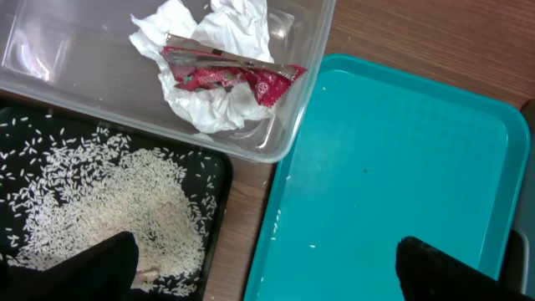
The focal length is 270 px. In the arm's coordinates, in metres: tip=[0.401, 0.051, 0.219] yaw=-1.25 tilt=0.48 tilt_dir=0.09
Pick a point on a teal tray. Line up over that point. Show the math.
Teal tray: pixel (399, 168)
Where the gripper would land: (244, 182)
Error right in the image ~ 0.191 m
Error up in the image ~ 0.017 m
Image right, in the arm's axes = (cos(yaw), sin(yaw)) = (cos(-1.25), sin(-1.25)) = (0.315, -0.949)
Image up, in the arm's axes = (-sin(yaw), cos(yaw)) = (0.949, 0.315)
Move = error right * image right + error up * image up = 0.191 * (0.315, -0.949) + 0.017 * (0.949, 0.315) = (0.076, -0.176) m
Goal = tip + move = (0.401, 0.051) + (0.076, -0.176) = (0.477, -0.125) m
Length of the move = sqrt(0.076**2 + (-0.176)**2) = 0.192 m
Lined up to begin with (within 0.02 m)? 0.192 >= 0.02, so no
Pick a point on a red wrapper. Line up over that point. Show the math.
Red wrapper: pixel (205, 71)
Where the gripper would land: (244, 182)
Error right in the image ~ -0.040 m
Error up in the image ~ 0.111 m
Image right, in the arm's axes = (cos(yaw), sin(yaw)) = (cos(-1.25), sin(-1.25)) = (0.315, -0.949)
Image up, in the arm's axes = (-sin(yaw), cos(yaw)) = (0.949, 0.315)
Move = error right * image right + error up * image up = -0.040 * (0.315, -0.949) + 0.111 * (0.949, 0.315) = (0.093, 0.073) m
Goal = tip + move = (0.401, 0.051) + (0.093, 0.073) = (0.494, 0.124) m
Length of the move = sqrt(0.093**2 + 0.073**2) = 0.118 m
Lined up to begin with (within 0.02 m)? 0.118 >= 0.02, so no
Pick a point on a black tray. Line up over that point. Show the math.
Black tray: pixel (78, 124)
Where the gripper would land: (244, 182)
Error right in the image ~ -0.182 m
Error up in the image ~ 0.064 m
Image right, in the arm's axes = (cos(yaw), sin(yaw)) = (cos(-1.25), sin(-1.25)) = (0.315, -0.949)
Image up, in the arm's axes = (-sin(yaw), cos(yaw)) = (0.949, 0.315)
Move = error right * image right + error up * image up = -0.182 * (0.315, -0.949) + 0.064 * (0.949, 0.315) = (0.003, 0.193) m
Goal = tip + move = (0.401, 0.051) + (0.003, 0.193) = (0.404, 0.244) m
Length of the move = sqrt(0.003**2 + 0.193**2) = 0.193 m
Lined up to begin with (within 0.02 m)? 0.193 >= 0.02, so no
